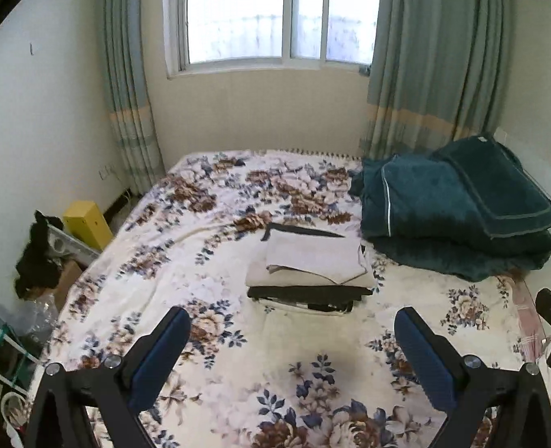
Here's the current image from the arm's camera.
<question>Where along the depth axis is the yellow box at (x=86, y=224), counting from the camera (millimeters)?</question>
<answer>It's about 1247 millimeters away.</answer>
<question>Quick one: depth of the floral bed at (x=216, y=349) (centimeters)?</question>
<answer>The camera is 55.7 centimeters from the floral bed at (x=216, y=349).</answer>
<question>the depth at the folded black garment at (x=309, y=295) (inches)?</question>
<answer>I'd say 23.2 inches.</answer>
